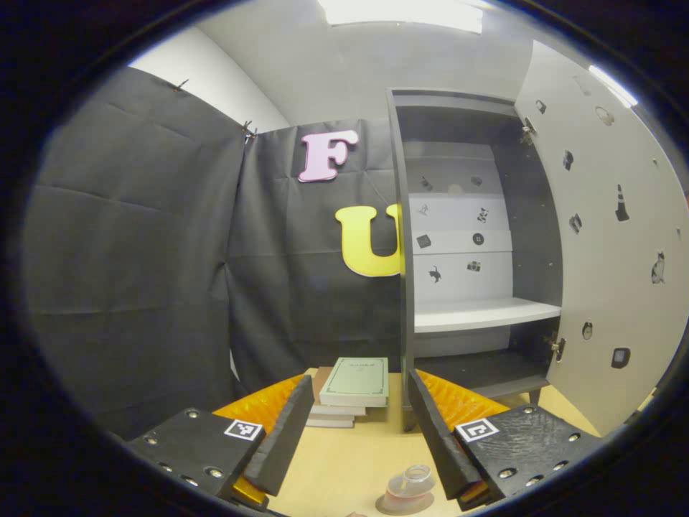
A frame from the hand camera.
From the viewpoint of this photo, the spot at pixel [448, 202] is 0.725 m away.
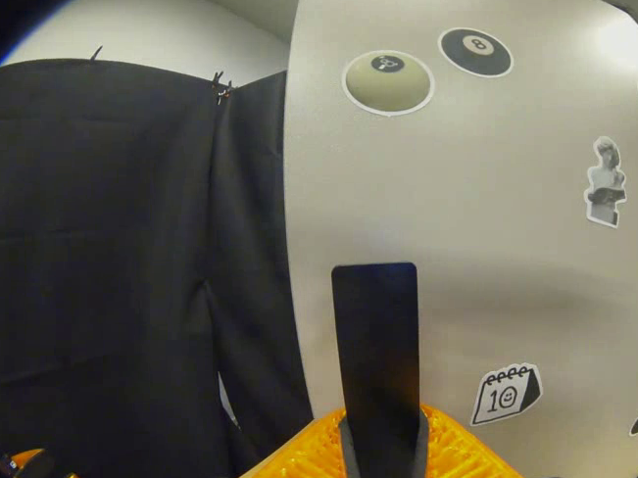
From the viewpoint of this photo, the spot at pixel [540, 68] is 0.121 m away.
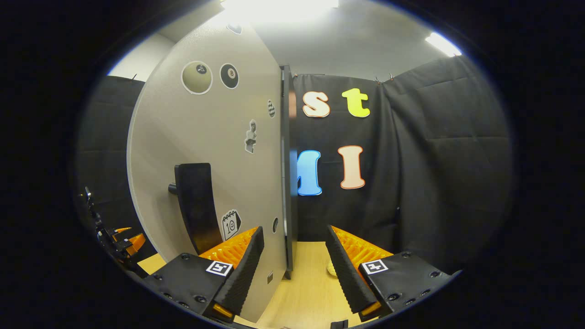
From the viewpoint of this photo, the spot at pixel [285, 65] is 0.344 m away.
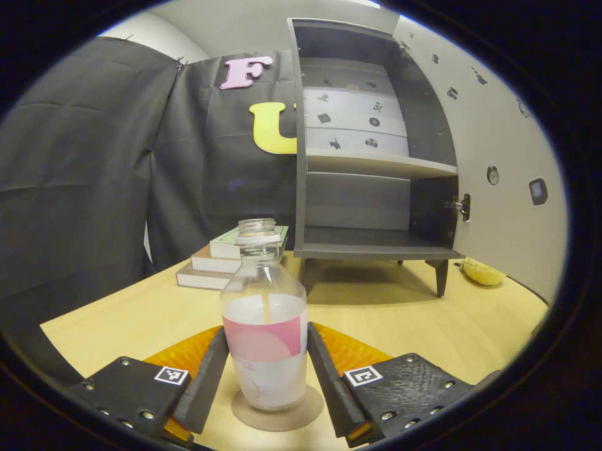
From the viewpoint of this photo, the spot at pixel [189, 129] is 0.774 m away.
